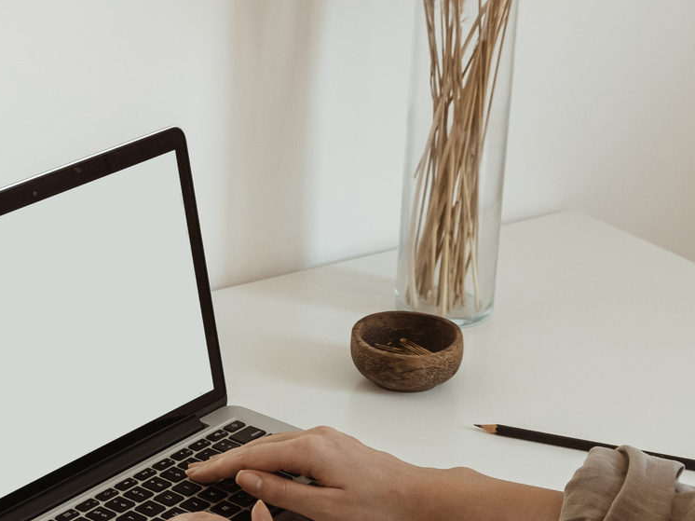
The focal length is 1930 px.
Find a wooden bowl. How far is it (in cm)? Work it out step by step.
Location: (407, 364)
Edge pixels: (349, 347), (463, 352)
Size in the image = sqrt((463 - 349)^2 + (352 - 347)^2) = 114 px
Physical size: about 8.2 cm
Distance = focal length * physical size / size in the image = 1930 * 8.2 / 114 = 138.8 cm
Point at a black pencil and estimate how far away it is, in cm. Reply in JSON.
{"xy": [585, 444], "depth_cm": 132.3}
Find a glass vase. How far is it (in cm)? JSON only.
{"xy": [455, 151], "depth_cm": 147.5}
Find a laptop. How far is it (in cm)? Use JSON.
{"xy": [72, 398], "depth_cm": 126.9}
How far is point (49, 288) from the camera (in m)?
1.263
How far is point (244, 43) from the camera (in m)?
1.525
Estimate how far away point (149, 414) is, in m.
1.315
